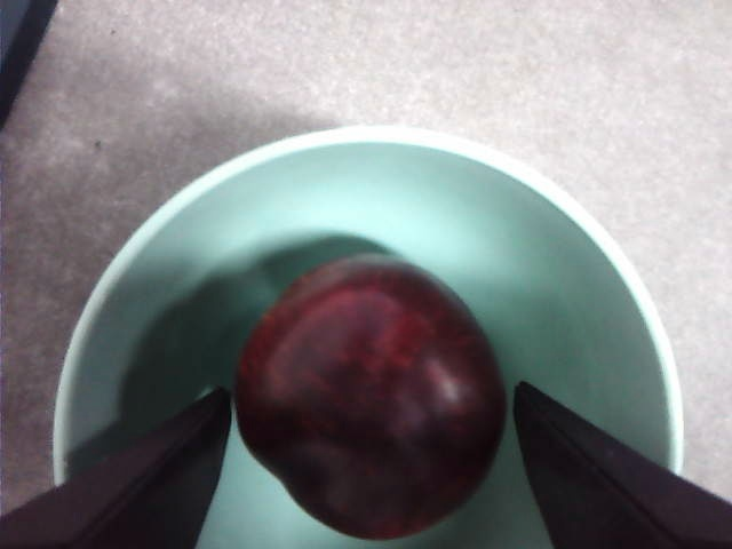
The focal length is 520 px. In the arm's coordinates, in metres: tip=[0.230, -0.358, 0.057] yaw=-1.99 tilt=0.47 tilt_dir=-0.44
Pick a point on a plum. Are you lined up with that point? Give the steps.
Plum: pixel (372, 395)
Where the gripper would land: (378, 400)
Offset right in the image ≈ -0.001 m
Offset up in the image ≈ 0.004 m
Image right, in the arm's axes = (cos(yaw), sin(yaw)) = (cos(-1.99), sin(-1.99)) = (-0.407, -0.913)
Image up, in the arm's axes = (-sin(yaw), cos(yaw)) = (0.913, -0.407)
Move = offset right × image right + offset up × image up = -0.001 × (-0.407, -0.913) + 0.004 × (0.913, -0.407) = (0.004, -0.001) m
Target = tip + move = (0.230, -0.358) + (0.004, -0.001) = (0.234, -0.359) m
Length of the move = √(0.004² + (-0.001)²) = 0.004 m
Lined up (within 0.02 m)? 0.004 < 0.02, so yes
